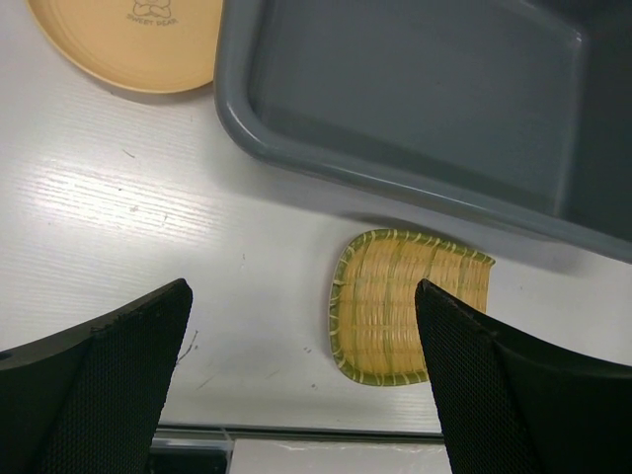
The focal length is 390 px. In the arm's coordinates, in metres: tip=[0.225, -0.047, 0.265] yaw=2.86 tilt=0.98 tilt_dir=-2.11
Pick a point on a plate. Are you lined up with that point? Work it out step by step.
Plate: at (154, 46)
Spot straight below the gripper: (221, 269)
Gap right in the image ≈ -0.068 m
Gap up in the image ≈ 0.211 m
Image right, in the arm's axes = (cos(yaw), sin(yaw)) = (cos(2.86), sin(2.86)) = (-0.961, 0.278)
Image up, in the arm's axes = (-sin(yaw), cos(yaw)) = (-0.278, -0.961)
Move = gap right × image right + gap up × image up = -0.068 × (-0.961, 0.278) + 0.211 × (-0.278, -0.961) = (0.007, -0.222) m
Goal = tip + move = (0.225, -0.047) + (0.007, -0.222) = (0.232, -0.269) m
Length of the move = √(0.007² + (-0.222)²) = 0.222 m
Lined up (within 0.02 m)? 0.222 ≥ 0.02, so no
